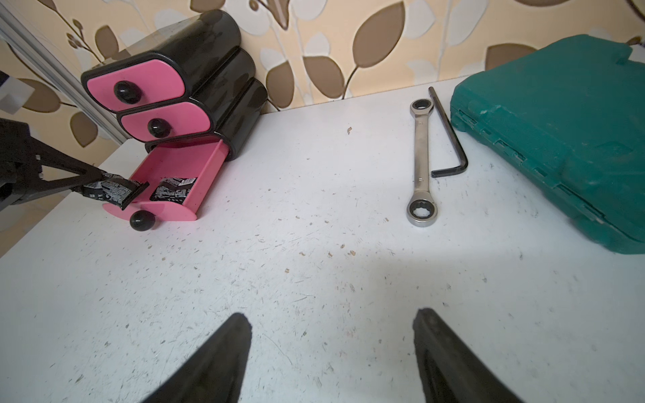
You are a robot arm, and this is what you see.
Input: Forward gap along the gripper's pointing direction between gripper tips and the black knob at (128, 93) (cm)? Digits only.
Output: 29.3
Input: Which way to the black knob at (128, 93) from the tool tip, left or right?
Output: left
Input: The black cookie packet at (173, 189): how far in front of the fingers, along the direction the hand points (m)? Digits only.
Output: 0.282
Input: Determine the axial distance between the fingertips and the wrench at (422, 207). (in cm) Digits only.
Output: 17.5
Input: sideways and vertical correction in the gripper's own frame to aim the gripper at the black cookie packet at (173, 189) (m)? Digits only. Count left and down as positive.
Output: [+0.263, +0.070]
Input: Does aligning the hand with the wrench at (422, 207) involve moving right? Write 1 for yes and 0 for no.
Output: 1
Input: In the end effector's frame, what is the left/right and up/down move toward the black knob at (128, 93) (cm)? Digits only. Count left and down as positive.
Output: [+29.4, -6.9]
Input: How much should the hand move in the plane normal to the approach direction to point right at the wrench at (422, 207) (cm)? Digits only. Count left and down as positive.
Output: [-11.1, +4.2]
